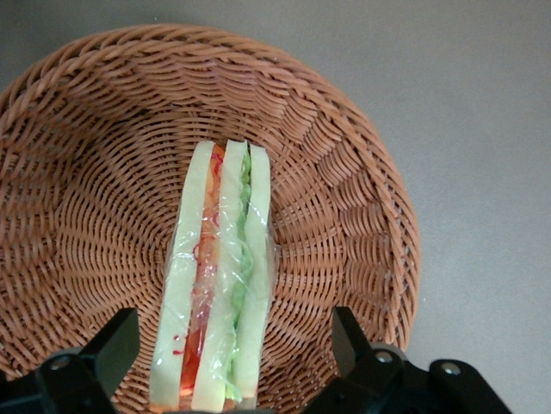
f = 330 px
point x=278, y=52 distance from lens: 18 cm
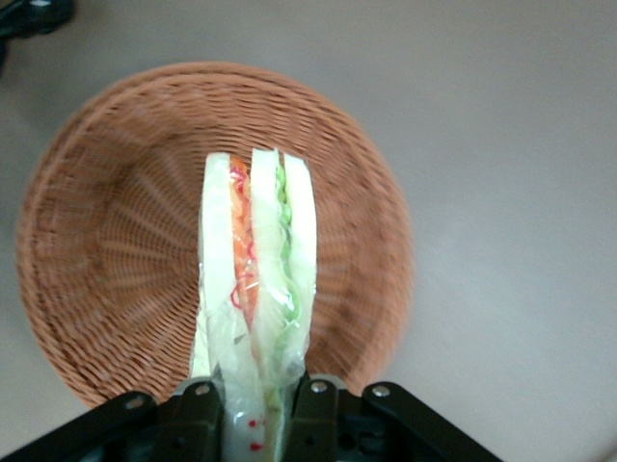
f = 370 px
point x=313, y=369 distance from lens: 30 cm
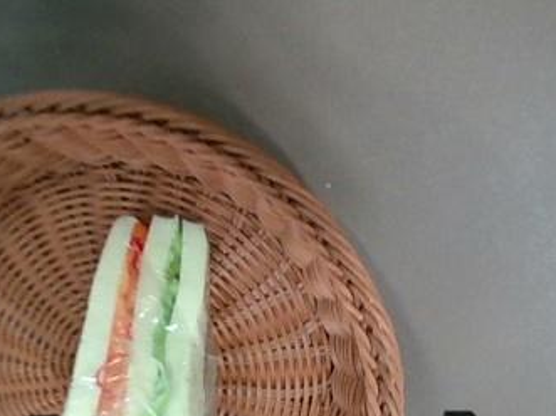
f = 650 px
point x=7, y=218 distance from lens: 35 cm
